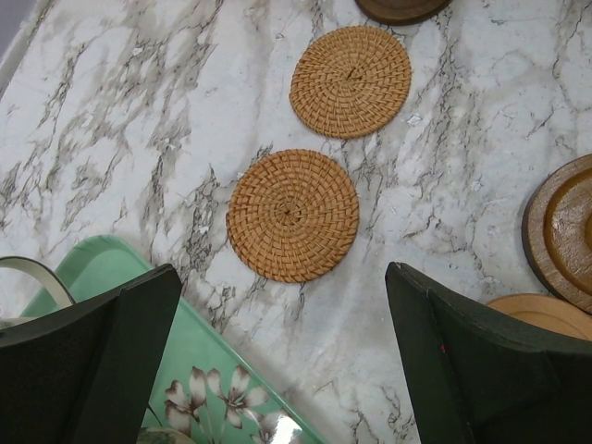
I need to move sideways to line up with the woven coaster at (292, 216), and the move is 0.1 inches to the right.
The side offset from the fingertips to the ringed dark brown coaster at (558, 215) works out to 7.0 inches to the right.
The lateral move that lines the hand up with the mint-green floral tray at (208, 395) is 2.5 inches to the left.
The fingertips would draw level with the ringed dark brown coaster at (558, 215) after a forward move of 2.9 inches.
